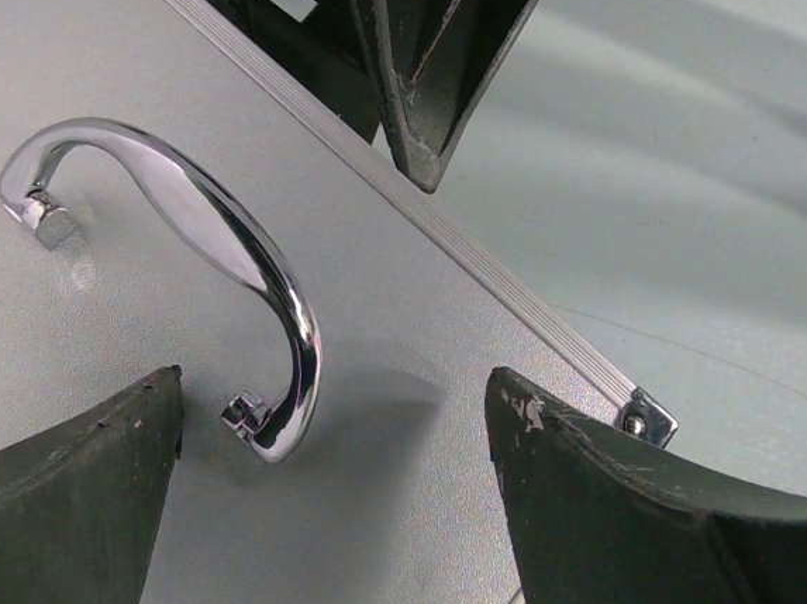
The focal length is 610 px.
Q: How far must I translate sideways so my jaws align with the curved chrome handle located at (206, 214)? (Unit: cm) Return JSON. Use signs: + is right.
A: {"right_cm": -2.5}
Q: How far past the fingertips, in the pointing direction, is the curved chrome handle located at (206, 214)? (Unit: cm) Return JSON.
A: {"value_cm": 1.3}
